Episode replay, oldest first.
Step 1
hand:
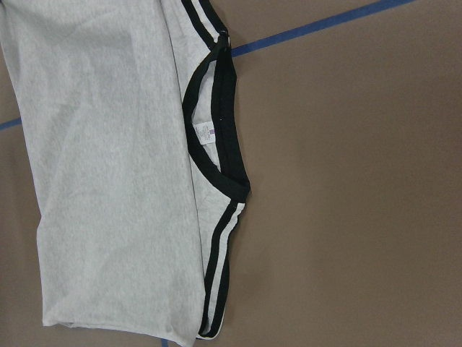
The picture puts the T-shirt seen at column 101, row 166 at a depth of 46.9 cm.
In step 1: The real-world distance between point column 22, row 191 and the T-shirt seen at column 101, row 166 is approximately 17.2 cm.
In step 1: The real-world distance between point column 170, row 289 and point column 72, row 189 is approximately 21.1 cm.
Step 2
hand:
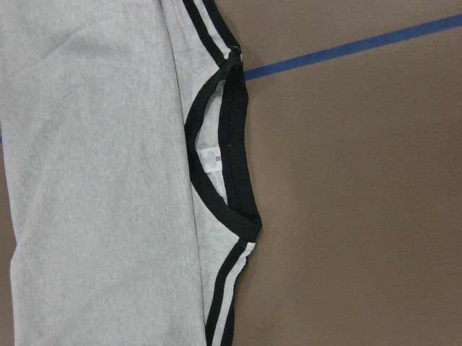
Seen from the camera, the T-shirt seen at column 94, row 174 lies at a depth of 40.7 cm.
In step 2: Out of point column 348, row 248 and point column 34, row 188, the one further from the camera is point column 34, row 188.
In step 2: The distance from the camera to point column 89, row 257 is 41.1 cm.
